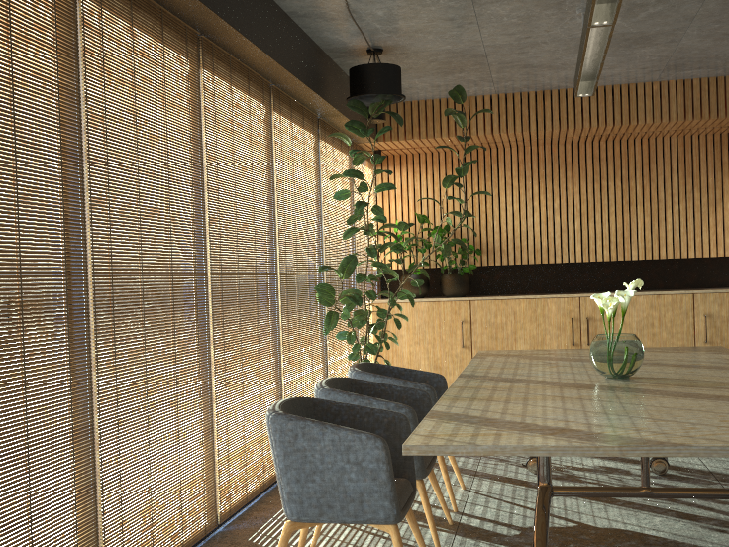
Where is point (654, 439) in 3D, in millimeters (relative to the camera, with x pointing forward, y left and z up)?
(3089, -1019, -584)

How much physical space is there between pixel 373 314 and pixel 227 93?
197 inches

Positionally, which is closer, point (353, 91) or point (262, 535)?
point (262, 535)

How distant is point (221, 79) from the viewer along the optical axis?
18.9ft

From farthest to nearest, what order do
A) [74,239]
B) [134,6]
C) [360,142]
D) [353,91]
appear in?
[360,142] > [353,91] > [134,6] > [74,239]

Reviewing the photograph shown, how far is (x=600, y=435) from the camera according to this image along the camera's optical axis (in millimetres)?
3197

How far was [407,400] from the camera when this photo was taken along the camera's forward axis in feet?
17.8

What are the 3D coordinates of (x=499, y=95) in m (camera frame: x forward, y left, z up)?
(9.64, -1.47, 1.94)

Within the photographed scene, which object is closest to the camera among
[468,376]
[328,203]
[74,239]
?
[74,239]

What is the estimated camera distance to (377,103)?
7.54 metres

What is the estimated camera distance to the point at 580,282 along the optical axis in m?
10.8

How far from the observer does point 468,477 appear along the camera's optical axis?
664 centimetres

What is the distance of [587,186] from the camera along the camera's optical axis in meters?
10.6

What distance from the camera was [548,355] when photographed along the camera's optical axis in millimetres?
6382

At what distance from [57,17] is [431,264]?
7507 mm

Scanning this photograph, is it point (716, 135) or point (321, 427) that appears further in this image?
point (716, 135)

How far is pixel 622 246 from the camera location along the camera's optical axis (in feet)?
34.4

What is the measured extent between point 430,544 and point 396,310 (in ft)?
18.1

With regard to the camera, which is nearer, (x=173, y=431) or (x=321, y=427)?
(x=321, y=427)

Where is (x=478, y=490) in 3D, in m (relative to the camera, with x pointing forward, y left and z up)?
(6.23, -0.81, -1.54)

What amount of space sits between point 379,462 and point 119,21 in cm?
250

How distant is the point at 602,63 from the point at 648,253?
199 inches

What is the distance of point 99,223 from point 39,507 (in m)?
1.31
